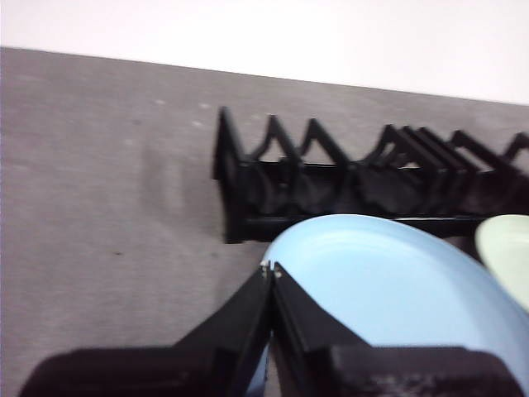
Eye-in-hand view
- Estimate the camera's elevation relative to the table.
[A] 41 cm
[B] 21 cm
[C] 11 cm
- B
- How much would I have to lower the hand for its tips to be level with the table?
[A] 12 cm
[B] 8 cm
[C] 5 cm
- A
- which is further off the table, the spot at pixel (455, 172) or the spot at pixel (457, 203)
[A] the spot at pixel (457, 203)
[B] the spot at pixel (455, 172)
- B
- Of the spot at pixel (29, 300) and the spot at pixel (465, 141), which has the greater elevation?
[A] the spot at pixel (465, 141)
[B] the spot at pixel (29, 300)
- A
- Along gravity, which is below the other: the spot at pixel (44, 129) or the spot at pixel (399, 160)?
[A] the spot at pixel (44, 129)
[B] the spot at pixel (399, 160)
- A
